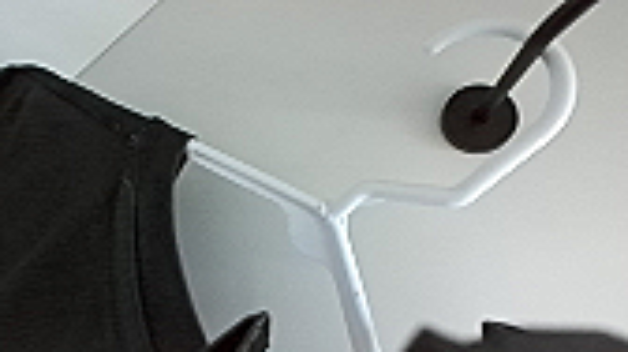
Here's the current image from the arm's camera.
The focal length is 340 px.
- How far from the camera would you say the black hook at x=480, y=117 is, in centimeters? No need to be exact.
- The black hook at x=480, y=117 sits about 23 cm away.
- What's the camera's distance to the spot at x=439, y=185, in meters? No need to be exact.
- I'd estimate 0.23 m.
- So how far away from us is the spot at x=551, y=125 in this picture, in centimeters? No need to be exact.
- I'd say 22 cm.
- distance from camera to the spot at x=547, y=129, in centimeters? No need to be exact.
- That's 22 cm.
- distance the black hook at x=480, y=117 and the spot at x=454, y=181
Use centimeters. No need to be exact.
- That's roughly 5 cm.
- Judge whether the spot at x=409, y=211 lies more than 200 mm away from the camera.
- yes
